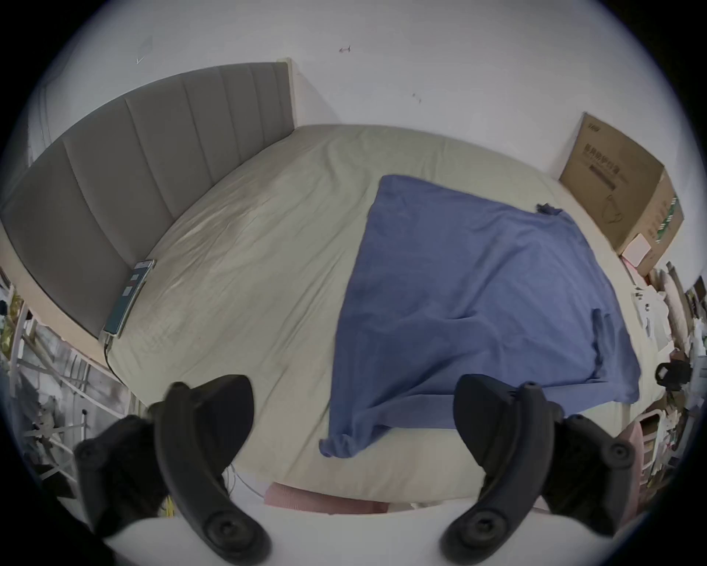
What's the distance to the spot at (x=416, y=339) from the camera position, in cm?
Around 21.4 centimetres.
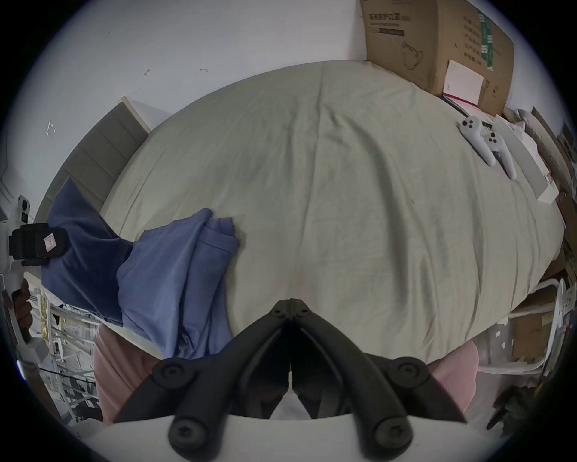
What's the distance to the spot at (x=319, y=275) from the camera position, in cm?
Around 15.7 centimetres.
